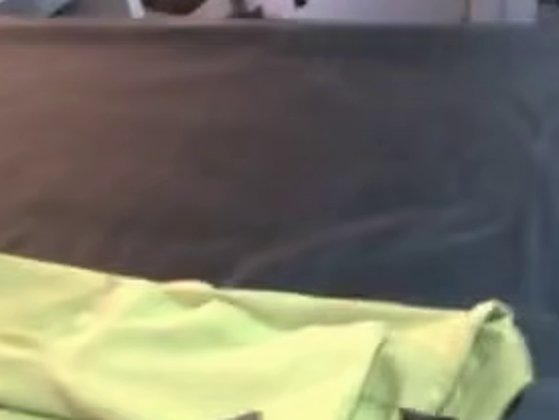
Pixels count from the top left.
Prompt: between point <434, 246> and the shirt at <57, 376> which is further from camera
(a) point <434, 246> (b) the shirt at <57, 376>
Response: (a) point <434, 246>

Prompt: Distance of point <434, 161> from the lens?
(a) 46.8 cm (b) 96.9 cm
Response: (a) 46.8 cm

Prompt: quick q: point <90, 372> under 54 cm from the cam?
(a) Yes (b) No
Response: (a) Yes

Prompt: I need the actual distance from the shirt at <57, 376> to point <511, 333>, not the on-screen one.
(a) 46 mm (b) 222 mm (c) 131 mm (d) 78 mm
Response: (b) 222 mm

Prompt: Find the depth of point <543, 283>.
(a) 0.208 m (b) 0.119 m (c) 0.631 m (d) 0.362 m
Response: (d) 0.362 m

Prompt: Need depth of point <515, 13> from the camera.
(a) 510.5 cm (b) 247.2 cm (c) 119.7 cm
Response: (c) 119.7 cm

